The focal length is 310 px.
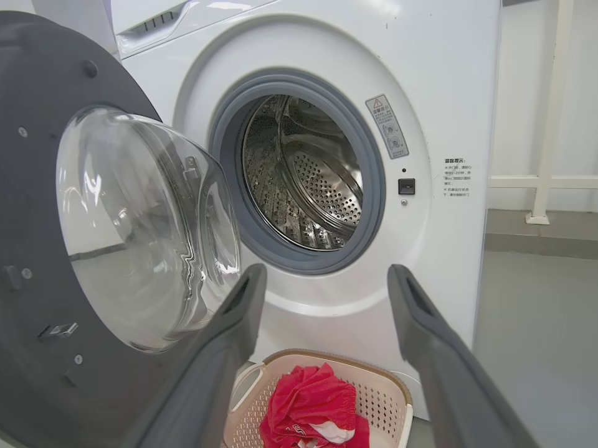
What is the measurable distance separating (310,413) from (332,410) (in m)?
0.037

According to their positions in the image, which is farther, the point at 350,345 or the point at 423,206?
the point at 350,345

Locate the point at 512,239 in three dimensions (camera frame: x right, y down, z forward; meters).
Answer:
(0.713, 0.051, 0.978)

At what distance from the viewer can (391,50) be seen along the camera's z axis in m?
0.329

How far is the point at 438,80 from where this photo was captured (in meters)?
0.318

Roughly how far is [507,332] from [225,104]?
0.780 meters

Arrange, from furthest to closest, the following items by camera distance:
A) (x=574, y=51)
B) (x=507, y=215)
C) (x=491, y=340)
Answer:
(x=507, y=215) → (x=574, y=51) → (x=491, y=340)

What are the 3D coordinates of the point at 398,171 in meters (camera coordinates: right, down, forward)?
(0.130, -0.070, 0.396)

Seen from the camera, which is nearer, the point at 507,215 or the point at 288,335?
the point at 288,335

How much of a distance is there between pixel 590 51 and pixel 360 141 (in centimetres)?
95.0

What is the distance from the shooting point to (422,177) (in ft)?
1.249

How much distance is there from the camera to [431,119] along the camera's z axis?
335 mm

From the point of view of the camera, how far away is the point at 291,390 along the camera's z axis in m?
0.461

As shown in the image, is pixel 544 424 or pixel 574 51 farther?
pixel 574 51

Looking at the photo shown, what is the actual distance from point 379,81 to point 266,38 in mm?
164

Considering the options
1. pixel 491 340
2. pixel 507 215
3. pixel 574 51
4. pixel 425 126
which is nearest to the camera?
pixel 425 126

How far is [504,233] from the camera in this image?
0.984 metres

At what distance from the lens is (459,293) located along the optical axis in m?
0.399

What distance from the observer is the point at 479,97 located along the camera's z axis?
0.999 ft

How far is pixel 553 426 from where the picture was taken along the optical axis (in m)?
0.481

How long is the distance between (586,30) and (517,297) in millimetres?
790

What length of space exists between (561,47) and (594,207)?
1.837 feet

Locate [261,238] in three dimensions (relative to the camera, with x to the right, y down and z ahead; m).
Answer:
(-0.073, 0.026, 0.596)
